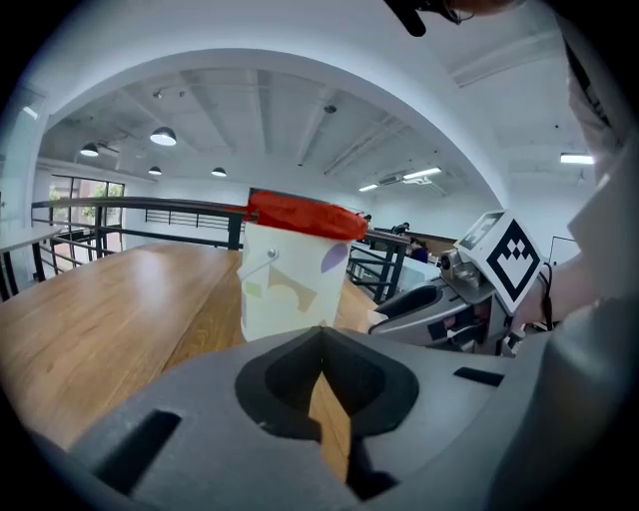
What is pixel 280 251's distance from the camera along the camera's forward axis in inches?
6.94

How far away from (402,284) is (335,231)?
1.52m

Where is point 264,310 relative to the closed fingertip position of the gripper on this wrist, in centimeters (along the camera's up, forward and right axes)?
(-2.7, 8.5, -8.3)

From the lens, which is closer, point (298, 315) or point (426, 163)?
point (298, 315)

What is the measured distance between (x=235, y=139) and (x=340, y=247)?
21.325 feet

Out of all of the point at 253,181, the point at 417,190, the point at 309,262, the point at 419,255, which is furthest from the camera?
the point at 253,181

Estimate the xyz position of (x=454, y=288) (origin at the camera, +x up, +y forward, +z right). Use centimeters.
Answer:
(-3.8, 12.3, 14.3)

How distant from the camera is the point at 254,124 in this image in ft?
11.42

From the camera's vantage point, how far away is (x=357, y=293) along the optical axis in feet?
1.75

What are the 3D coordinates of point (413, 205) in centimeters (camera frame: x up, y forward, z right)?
(187.1, 513.9, 371.4)

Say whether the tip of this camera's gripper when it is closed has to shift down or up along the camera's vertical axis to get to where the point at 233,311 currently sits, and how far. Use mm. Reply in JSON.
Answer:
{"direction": "down", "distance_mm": 76}

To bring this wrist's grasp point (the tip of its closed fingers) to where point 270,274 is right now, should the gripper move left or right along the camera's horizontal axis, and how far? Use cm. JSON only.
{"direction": "left", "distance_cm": 6.9}

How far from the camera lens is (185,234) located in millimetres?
5399

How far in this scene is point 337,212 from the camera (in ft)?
0.56

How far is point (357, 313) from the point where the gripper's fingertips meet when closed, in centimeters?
32.7

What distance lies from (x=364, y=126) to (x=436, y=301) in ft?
14.52

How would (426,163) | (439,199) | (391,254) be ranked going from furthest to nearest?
(439,199), (426,163), (391,254)

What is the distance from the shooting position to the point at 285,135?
414.6cm

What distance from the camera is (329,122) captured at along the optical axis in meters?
3.16

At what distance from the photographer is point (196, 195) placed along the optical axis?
17.025 ft

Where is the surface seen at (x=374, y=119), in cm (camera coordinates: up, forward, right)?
(301.4, 259.7, 127.1)

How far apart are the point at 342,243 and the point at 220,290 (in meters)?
0.35

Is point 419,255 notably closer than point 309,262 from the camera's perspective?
No

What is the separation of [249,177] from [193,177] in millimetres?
2499

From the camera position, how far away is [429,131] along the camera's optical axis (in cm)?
107.6

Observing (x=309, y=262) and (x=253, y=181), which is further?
(x=253, y=181)

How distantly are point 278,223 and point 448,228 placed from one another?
18.538 feet
